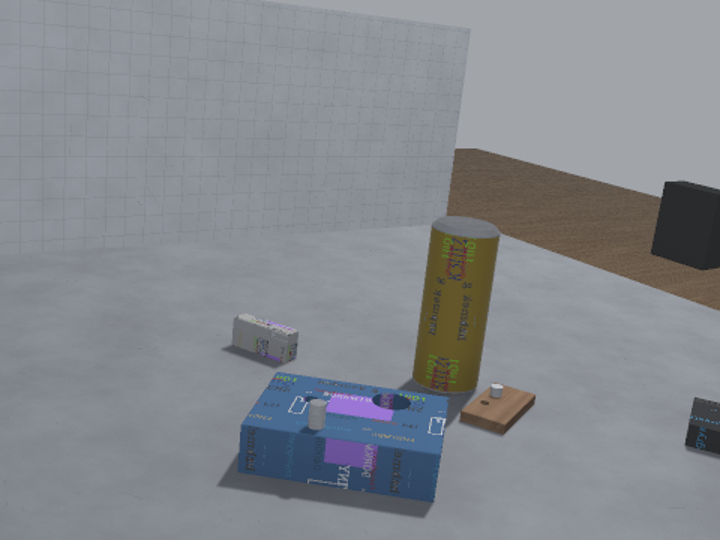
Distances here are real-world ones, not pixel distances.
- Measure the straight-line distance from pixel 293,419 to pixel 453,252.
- ~183 millimetres
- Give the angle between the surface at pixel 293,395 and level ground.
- ~0 deg
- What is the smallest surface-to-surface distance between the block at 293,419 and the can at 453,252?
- ~72 millimetres
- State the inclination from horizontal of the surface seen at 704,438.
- ~90 deg
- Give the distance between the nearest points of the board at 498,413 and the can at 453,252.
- ~11 millimetres
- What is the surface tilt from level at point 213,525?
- ~0 deg
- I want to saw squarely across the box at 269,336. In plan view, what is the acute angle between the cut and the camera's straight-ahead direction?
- ~33 deg
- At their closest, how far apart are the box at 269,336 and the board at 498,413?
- ~154 millimetres
